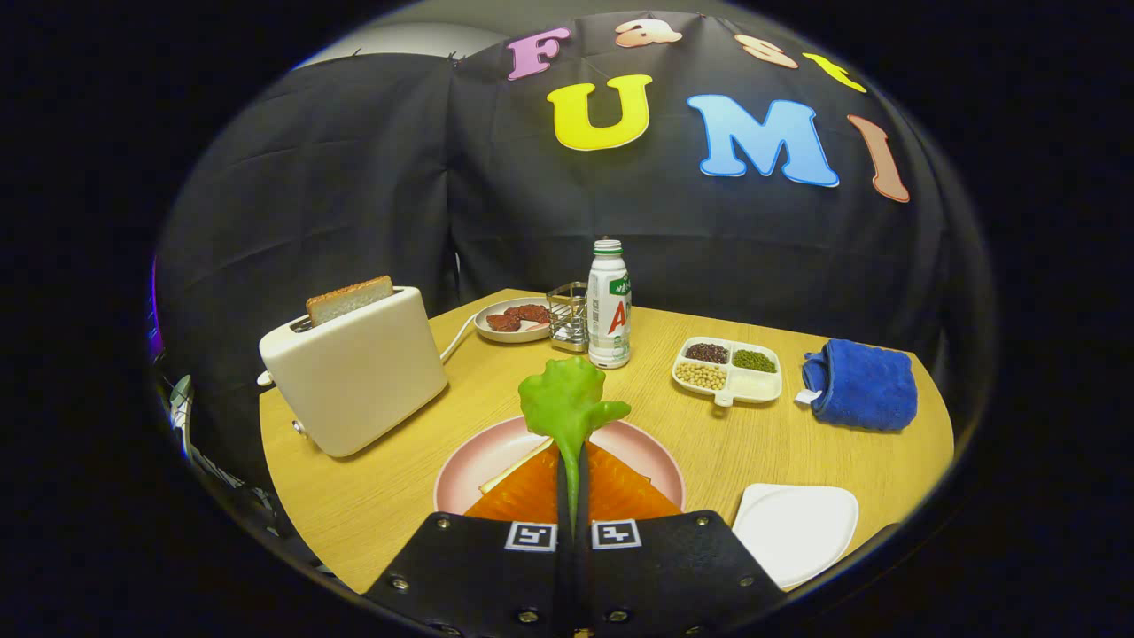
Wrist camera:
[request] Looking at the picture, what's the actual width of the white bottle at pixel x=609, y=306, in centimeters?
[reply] Close to 5.9 centimeters.
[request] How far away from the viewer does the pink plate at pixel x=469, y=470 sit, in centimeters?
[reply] Approximately 22.3 centimeters.
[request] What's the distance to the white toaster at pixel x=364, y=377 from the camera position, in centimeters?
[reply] 24.3 centimeters.
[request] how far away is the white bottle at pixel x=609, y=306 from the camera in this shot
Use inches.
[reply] Maybe 14.9 inches.
